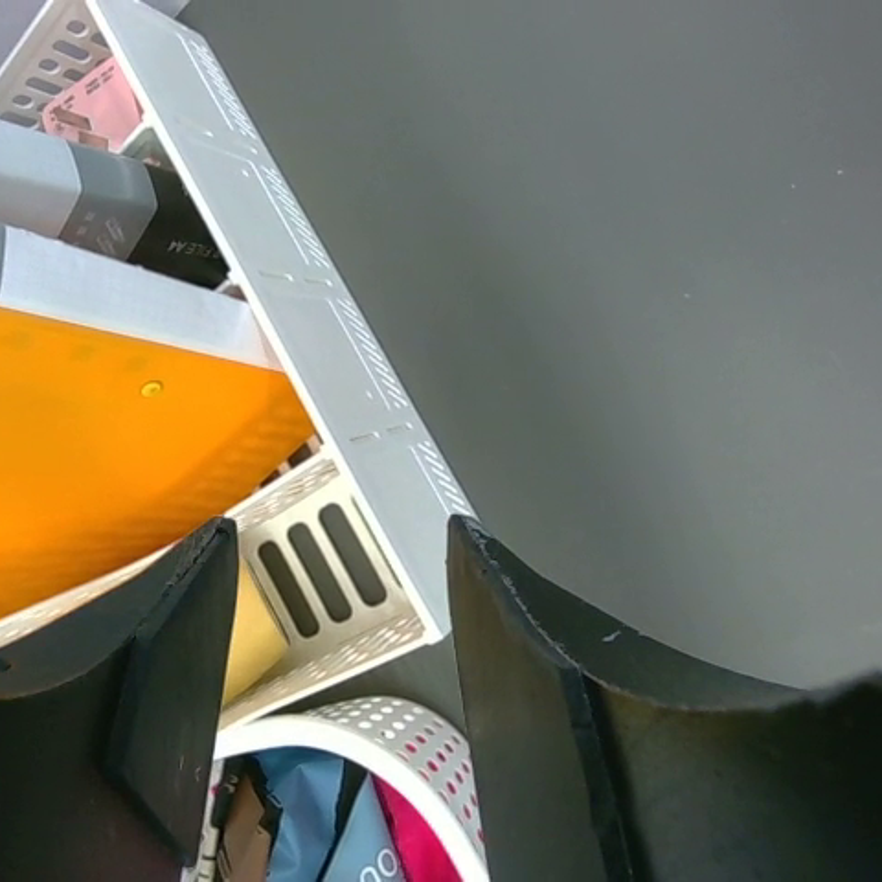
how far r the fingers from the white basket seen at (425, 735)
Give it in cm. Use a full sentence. The gap between the jaw tips and the white basket seen at (425, 735) is about 22.4 cm.
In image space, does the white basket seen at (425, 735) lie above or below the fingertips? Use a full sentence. The white basket seen at (425, 735) appears below the fingertips in the picture.
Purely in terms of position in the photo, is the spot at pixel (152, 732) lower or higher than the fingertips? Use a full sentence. In the photo, the spot at pixel (152, 732) appears lower than the fingertips.
